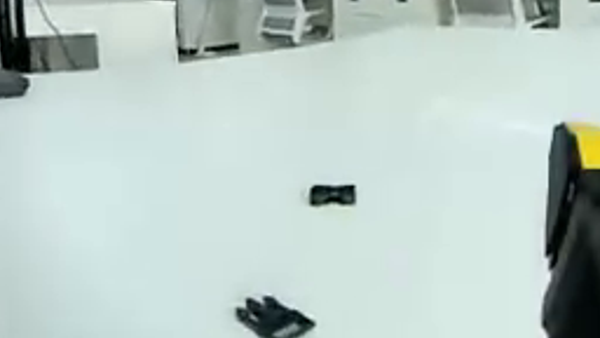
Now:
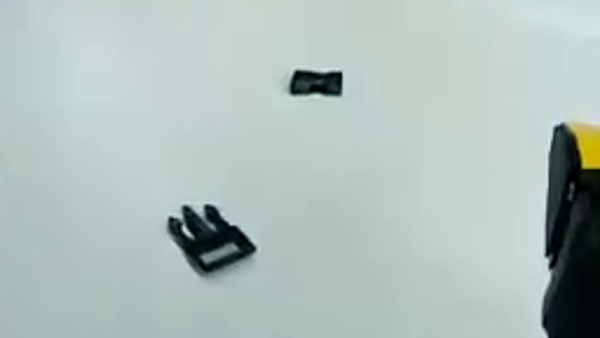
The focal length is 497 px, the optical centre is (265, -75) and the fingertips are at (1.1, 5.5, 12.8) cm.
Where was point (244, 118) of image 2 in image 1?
[277, 226]
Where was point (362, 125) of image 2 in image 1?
[380, 227]
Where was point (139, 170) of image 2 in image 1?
[195, 273]
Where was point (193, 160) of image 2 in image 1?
[241, 263]
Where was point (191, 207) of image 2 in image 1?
[253, 299]
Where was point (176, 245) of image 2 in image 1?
[247, 328]
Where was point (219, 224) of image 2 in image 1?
[280, 309]
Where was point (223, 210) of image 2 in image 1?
[279, 299]
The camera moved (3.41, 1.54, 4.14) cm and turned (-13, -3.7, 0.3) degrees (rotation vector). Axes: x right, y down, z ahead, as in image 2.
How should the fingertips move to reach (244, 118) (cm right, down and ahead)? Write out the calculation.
Match in image 1: (277, 226)
Lens distortion: large, but it has little effect on this depth
Corrected for the turn = (277, 226) rotated by (13, 3.7, -0.3) degrees = (308, 89)
Shift in x = 308 - 244 = 64 px
Pixels from centre = 308 - 265 = 43 px
Depth = (focal length · move right - pixels from centre · move ahead) / shift = (497 · 3.41 - 43 · 4.14) / 64 = (1694.77 - 178.02) / 64 = 1516.75 / 64 = 23.7 cm
Right of the camera ≈ -1.0 cm
Down from the camera ≈ 9.7 cm
From the fingertips = (right, down, depth) - fingertips = (-1.0, 9.7, 23.7) - (1.1, 5.5, 12.8) = (-2.1, 4.2, 10.9) cm
Between the fingers? no
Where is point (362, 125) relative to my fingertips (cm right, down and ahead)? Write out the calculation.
Match in image 1: (380, 227)
Lens distortion: too large to triangulate
Depth ≈ 21.6 cm
Right of the camera ≈ 4.5 cm
Down from the camera ≈ 9.4 cm
From the fingertips = (right, down, depth) - fingertips = (4.5, 9.4, 21.6) - (1.1, 5.5, 12.8) = (3.4, 3.9, 8.8) cm
Between the fingers? no
